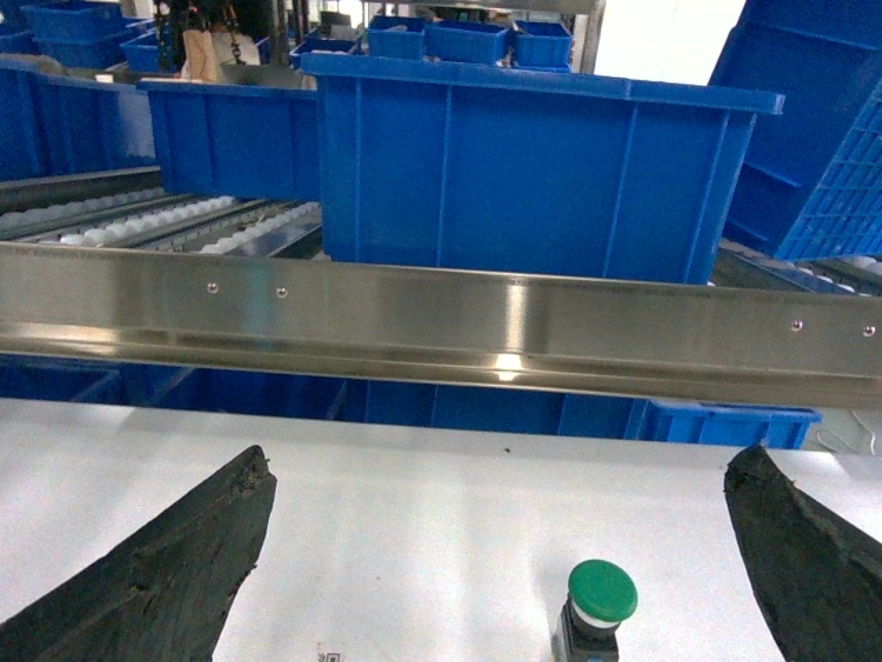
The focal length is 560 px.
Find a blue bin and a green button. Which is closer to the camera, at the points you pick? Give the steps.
Blue bin: pixel (215, 145), depth ~ 86.7 cm
Green button: pixel (601, 586), depth ~ 30.9 cm
Depths: 30.9 < 86.7
Closer to the camera: green button
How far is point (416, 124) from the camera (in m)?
0.399
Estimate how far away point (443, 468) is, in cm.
48.7
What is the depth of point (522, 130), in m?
0.399
